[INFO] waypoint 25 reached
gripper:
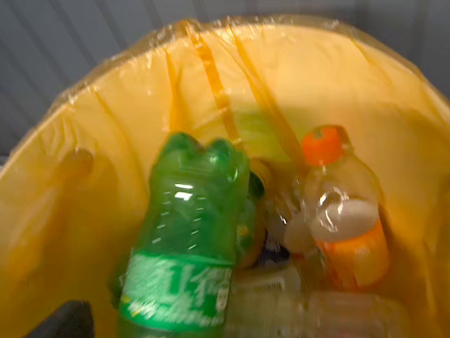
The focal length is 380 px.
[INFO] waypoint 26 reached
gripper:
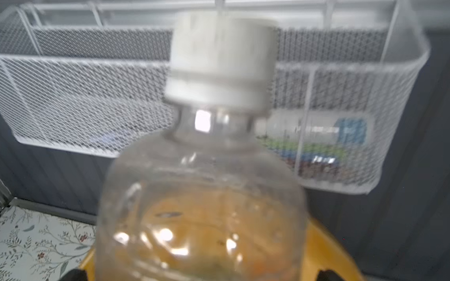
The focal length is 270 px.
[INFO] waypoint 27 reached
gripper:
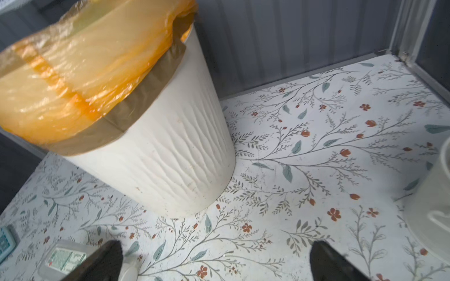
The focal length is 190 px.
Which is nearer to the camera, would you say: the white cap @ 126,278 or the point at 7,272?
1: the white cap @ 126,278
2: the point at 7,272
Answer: 1
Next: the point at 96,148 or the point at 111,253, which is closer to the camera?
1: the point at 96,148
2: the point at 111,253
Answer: 2
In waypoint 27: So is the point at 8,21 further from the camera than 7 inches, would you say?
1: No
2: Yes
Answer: 2
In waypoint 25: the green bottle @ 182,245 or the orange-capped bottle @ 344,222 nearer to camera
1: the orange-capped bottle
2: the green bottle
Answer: 2
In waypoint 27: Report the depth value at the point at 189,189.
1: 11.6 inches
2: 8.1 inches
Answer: 1
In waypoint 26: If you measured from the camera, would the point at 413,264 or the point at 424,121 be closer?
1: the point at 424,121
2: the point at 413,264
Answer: 1
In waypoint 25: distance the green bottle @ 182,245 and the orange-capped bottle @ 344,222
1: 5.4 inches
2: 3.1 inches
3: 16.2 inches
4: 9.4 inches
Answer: 1
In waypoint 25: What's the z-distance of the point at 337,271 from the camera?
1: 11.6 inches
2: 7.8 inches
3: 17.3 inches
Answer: 1
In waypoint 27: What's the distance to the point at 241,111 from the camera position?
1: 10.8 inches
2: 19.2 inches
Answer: 2
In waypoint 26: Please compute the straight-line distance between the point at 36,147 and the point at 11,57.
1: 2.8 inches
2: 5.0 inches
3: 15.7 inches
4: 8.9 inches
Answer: 3
